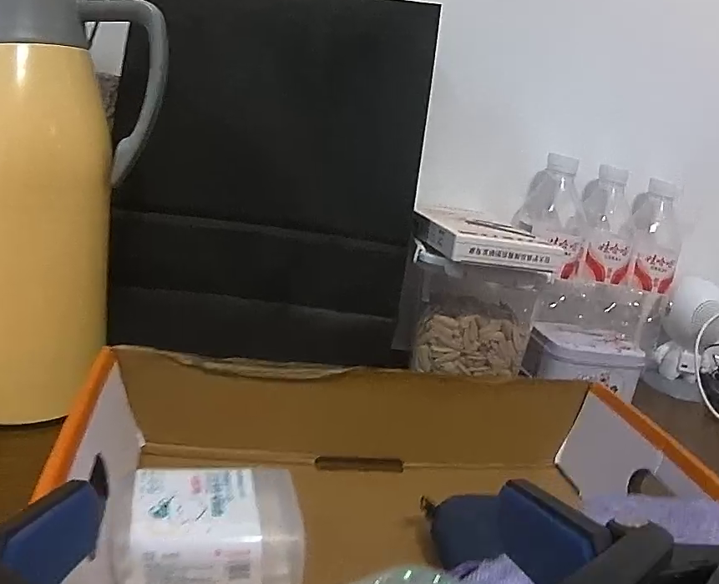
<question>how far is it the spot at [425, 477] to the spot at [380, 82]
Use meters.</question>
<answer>Approximately 0.293 metres.</answer>
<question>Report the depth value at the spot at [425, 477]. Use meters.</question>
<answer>0.389 metres.</answer>
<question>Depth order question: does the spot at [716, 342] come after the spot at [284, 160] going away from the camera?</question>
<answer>yes</answer>
